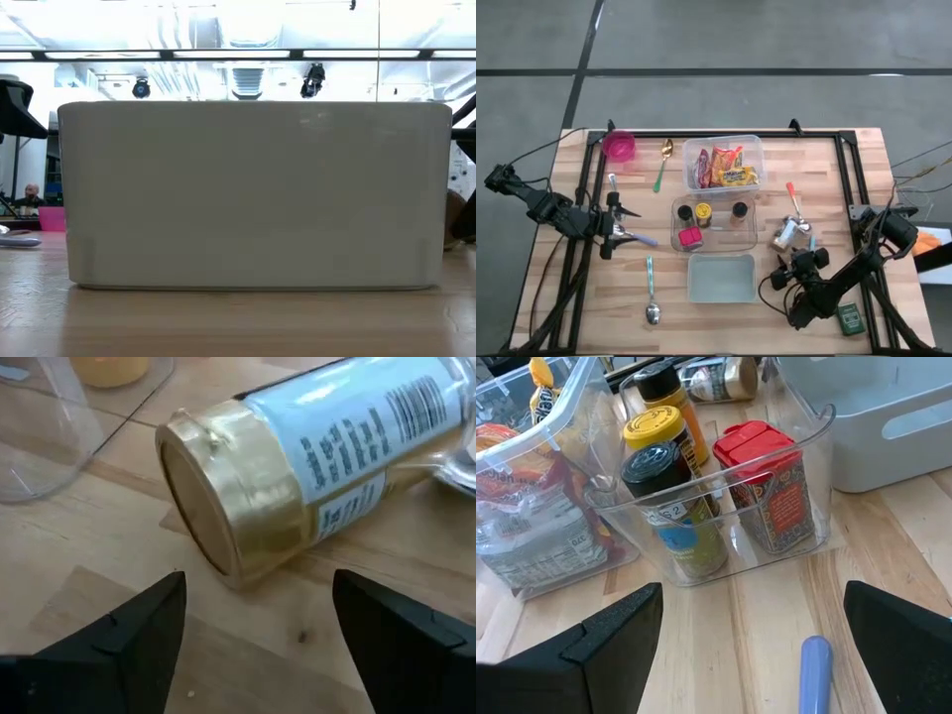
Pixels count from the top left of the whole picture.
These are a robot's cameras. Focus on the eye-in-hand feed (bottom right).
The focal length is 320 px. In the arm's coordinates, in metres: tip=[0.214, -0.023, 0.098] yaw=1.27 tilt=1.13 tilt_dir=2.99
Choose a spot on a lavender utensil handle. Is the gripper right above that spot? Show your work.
Lavender utensil handle: pixel (816, 665)
Spot straight below the gripper: (799, 695)
Error right in the image ≈ 0.013 m
Error up in the image ≈ 0.016 m
Image right, in the arm's axes = (cos(yaw), sin(yaw)) = (cos(1.27), sin(1.27)) = (0.296, 0.955)
Image up, in the arm's axes = (-sin(yaw), cos(yaw)) = (-0.955, 0.296)
Move = error right · image right + error up · image up = 0.013 · (0.296, 0.955) + 0.016 · (-0.955, 0.296) = (-0.011, 0.017) m
Target = tip + move = (0.214, -0.023) + (-0.011, 0.017) = (0.203, -0.006) m
Distance to move = √((-0.011)² + 0.017²) = 0.02025 m
Lined up (within 0.02 m)? 0.02025 ≥ 0.02, so no
